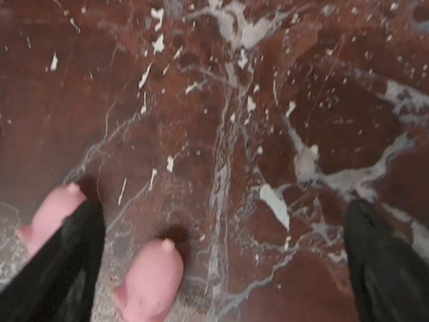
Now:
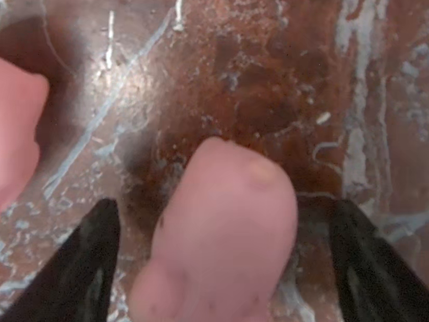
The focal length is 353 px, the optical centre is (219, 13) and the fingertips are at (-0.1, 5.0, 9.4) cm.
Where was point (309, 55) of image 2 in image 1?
[199, 207]
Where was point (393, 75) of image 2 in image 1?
[230, 220]
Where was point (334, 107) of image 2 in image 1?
[207, 233]
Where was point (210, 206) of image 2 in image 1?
[148, 259]
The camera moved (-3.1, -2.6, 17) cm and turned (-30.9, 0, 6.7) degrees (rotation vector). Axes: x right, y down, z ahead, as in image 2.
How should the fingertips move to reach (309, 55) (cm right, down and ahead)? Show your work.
In image 1: (199, 207)
Lens distortion: small
Corrected for the turn = (199, 207) rotated by (30.9, 0, -6.7) degrees = (211, 1)
Disparity in x = 211 − 309 = -98 px
Pixels from centre = 211 − 219 = -8 px
Depth = (focal length × move right − pixels from centre × move ahead) ÷ disparity = (353 × (-3.1) − (-8) × 17) ÷ (-98) = (-1094.3 − (-136)) ÷ (-98) = -958.3 ÷ (-98) = 9.8 cm
Right of the camera = (x − centre x) × depth ÷ focal length = (309 − 219) × 9.8 ÷ 353 = 2.5 cm
Down from the camera = (y − centre y) × depth ÷ focal length = (55 − 13) × 9.8 ÷ 353 = 1.2 cm
From the fingertips = (right, down, depth) − fingertips = (2.5, 1.2, 9.8) − (-0.1, 5.0, 9.4) = (2.6, -3.8, 0.4) cm
Between the fingers? no
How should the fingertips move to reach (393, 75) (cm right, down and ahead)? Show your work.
In image 1: (230, 220)
Lens distortion: small
Corrected for the turn = (230, 220) rotated by (30.9, 0, -6.7) degrees = (239, 8)
Disparity in x = 239 − 393 = -154 px
Pixels from centre = 239 − 219 = 20 px
Depth = (focal length × move right − pixels from centre × move ahead) ÷ disparity = (353 × (-3.1) − 20 × 17) ÷ (-154) = (-1094.3 − 340) ÷ (-154) = -1434.3 ÷ (-154) = 9.3 cm
Right of the camera = (x − centre x) × depth ÷ focal length = (393 − 219) × 9.3 ÷ 353 = 4.6 cm
Down from the camera = (y − centre y) × depth ÷ focal length = (75 − 13) × 9.3 ÷ 353 = 1.6 cm
From the fingertips = (right, down, depth) − fingertips = (4.6, 1.6, 9.3) − (-0.1, 5.0, 9.4) = (4.7, -3.4, -0.1) cm
Between the fingers? no
